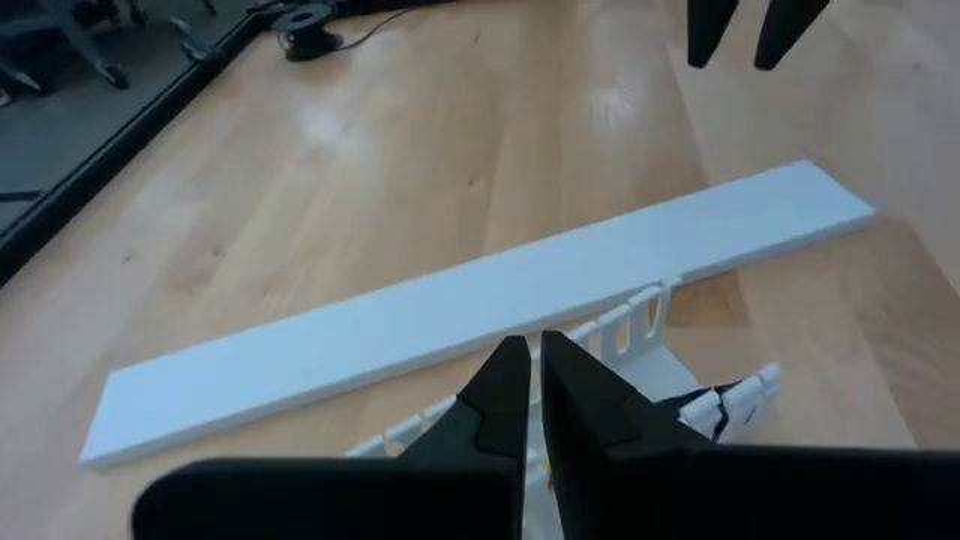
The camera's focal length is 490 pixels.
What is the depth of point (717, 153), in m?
0.30
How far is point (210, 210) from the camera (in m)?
0.35
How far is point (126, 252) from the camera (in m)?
0.33
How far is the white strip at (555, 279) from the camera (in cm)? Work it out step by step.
True span: about 39.1 cm
Edge pixels: (92, 424), (843, 189)
Span in the image = sqrt((843 - 92)^2 + (424 - 189)^2) = 787 px
Depth = focal length * true span / span in the image = 490 * 39.1 / 787 = 24.3 cm
